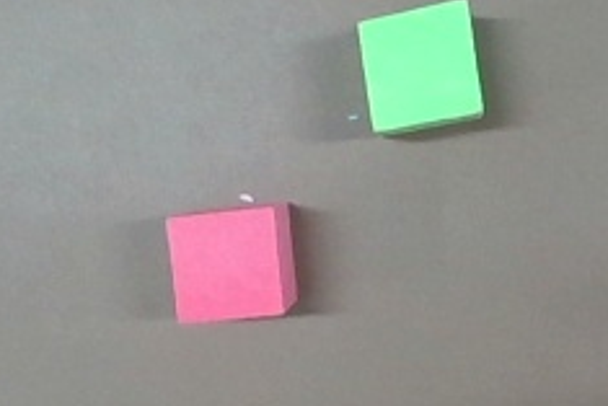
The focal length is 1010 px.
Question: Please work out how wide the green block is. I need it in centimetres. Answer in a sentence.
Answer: The estimated width of the green block is 6 centimeters.

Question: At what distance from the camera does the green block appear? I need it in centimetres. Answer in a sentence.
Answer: Along the camera's viewing axis, the green block is 53 centimeters out.

